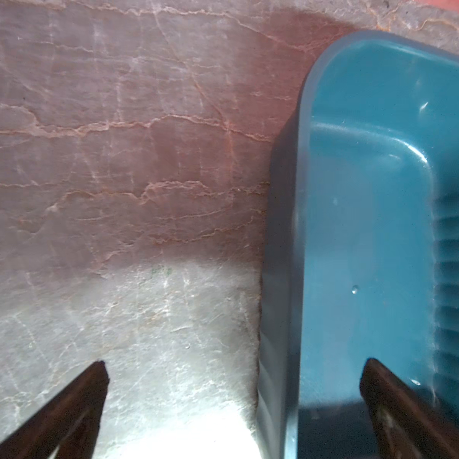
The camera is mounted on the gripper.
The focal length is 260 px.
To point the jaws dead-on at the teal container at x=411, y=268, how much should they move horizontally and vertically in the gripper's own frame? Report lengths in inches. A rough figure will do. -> 5 in to the right and 1 in down
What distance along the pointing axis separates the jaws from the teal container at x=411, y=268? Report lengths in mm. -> 97 mm
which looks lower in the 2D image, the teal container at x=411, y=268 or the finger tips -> the finger tips
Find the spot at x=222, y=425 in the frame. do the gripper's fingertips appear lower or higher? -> higher
